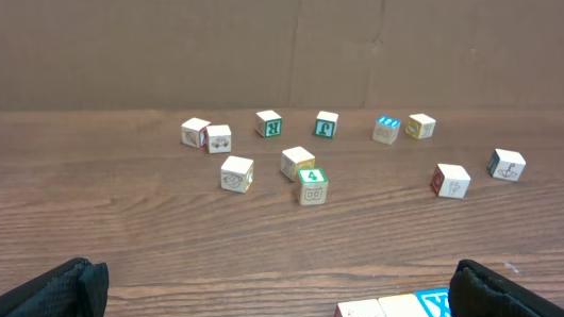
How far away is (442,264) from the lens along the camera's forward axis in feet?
1.098

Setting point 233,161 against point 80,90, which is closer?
point 233,161

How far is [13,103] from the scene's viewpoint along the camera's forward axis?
0.567 metres

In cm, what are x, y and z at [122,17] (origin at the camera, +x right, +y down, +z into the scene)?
(-25.1, -22.2, 52.9)

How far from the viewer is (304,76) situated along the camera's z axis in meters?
0.621

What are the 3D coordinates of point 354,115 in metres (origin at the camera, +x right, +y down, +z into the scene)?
(0.131, -0.078, 0.634)

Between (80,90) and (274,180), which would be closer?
(274,180)

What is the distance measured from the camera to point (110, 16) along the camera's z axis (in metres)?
0.526

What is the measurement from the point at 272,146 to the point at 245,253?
21.5 centimetres

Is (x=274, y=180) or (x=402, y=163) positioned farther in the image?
(x=402, y=163)

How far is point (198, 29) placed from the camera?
55.4 cm

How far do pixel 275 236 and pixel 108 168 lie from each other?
23.5cm

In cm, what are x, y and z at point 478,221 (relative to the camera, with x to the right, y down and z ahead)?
(21.9, 7.1, 39.5)

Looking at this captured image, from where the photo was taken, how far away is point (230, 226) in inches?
13.89

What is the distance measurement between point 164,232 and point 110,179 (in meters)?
0.122

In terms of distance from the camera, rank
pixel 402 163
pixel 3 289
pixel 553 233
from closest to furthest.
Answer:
pixel 3 289 < pixel 553 233 < pixel 402 163

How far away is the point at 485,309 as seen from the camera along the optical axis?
8.1cm

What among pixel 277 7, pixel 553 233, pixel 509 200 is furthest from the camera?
pixel 277 7

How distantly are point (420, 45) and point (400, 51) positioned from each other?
0.038m

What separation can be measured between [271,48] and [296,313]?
44.2cm

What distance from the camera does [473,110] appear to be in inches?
27.85

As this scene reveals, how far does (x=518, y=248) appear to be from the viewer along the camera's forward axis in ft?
1.189

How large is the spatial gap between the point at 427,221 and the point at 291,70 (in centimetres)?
34.9
